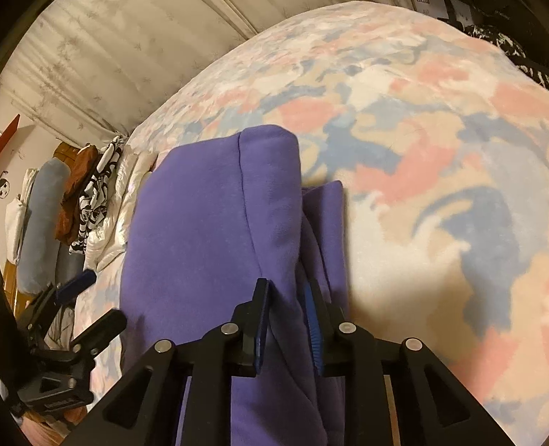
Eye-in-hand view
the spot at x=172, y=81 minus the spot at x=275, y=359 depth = 36.7in.
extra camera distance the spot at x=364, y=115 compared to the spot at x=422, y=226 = 3.5in.
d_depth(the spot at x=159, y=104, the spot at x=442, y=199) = 39.2in.
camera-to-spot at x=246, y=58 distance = 24.3in.
